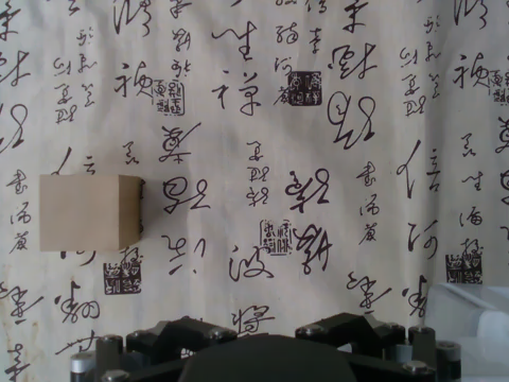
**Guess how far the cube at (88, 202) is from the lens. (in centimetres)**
Along the camera's viewing axis, the cube at (88, 202) is 36.1 centimetres out.

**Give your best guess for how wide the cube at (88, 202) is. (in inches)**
The cube at (88, 202) is roughly 2.9 inches across.

